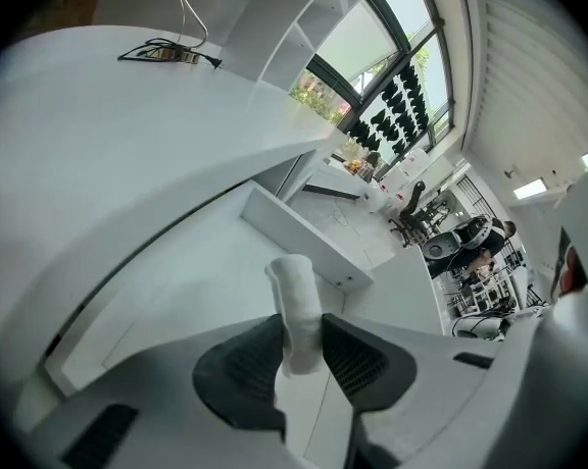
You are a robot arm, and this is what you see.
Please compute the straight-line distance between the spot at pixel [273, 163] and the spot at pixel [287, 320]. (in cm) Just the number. 10.8
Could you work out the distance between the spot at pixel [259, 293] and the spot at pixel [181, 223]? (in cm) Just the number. 15.4
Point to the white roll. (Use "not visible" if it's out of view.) [296, 312]
